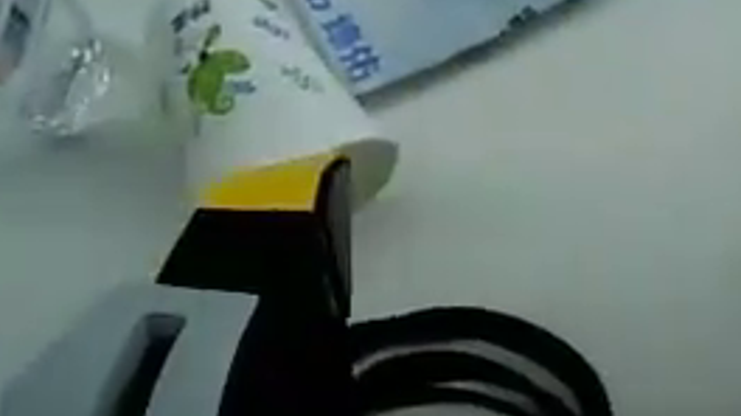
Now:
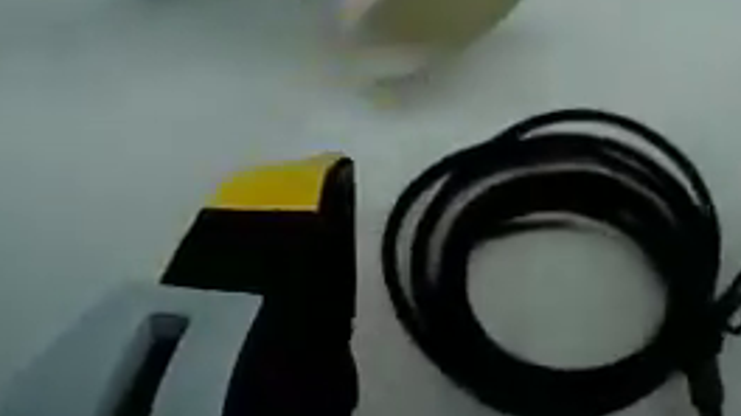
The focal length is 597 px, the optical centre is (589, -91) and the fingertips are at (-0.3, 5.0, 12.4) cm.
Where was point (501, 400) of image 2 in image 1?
out of view
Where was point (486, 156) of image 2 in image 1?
[373, 332]
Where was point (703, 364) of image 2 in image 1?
out of view
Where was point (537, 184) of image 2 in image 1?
[430, 360]
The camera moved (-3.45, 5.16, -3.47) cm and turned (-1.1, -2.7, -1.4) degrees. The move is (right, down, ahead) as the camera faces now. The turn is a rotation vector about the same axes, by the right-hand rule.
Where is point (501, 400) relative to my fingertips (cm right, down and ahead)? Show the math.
Match in image 1: out of view, so can't triangulate
Depth by eye ~ 14.2 cm
Right of the camera ~ -2.8 cm
Down from the camera ~ 15.8 cm
Offset = (right, down, depth) - fingertips = (-2.8, 15.8, 14.2) - (-0.3, 5.0, 12.4) = (-2.5, 10.8, 1.8) cm
Between the fingers? no
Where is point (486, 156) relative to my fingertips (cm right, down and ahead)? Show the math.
Match in image 1: (373, 332)
Lens distortion: too large to triangulate
Depth by eye ~ 19.0 cm
Right of the camera ~ -3.5 cm
Down from the camera ~ 8.4 cm
Offset = (right, down, depth) - fingertips = (-3.5, 8.4, 19.0) - (-0.3, 5.0, 12.4) = (-3.2, 3.4, 6.6) cm
Between the fingers? no
